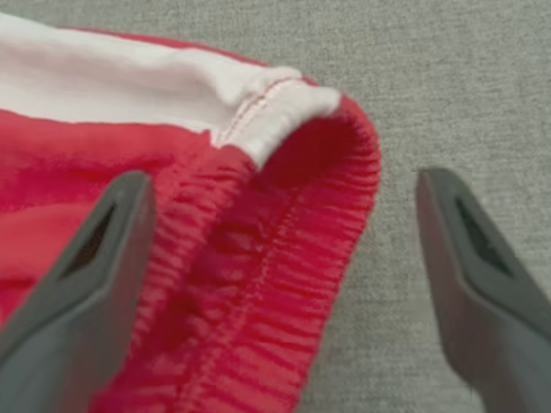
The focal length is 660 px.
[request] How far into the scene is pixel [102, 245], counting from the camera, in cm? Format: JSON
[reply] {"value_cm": 9.0}
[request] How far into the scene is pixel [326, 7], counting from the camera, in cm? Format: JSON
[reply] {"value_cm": 21.2}
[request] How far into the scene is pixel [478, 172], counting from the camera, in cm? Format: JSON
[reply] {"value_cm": 16.4}
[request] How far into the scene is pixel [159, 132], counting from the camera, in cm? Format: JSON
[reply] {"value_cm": 14.2}
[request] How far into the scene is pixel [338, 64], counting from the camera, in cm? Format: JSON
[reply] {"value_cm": 19.2}
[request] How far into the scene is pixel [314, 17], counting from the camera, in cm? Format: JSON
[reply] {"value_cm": 20.8}
